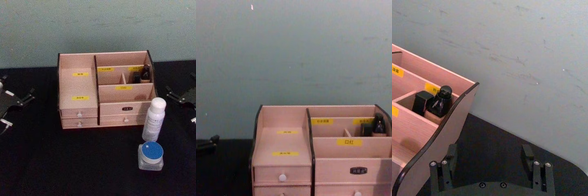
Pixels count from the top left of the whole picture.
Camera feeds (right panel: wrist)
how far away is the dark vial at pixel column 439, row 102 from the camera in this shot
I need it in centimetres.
It's about 21.6 centimetres away.

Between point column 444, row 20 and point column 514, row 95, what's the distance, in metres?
Just about 0.255 metres.

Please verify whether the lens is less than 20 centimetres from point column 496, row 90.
no

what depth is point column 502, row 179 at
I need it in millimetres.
About 302 millimetres from the camera.

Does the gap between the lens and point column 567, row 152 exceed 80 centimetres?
no

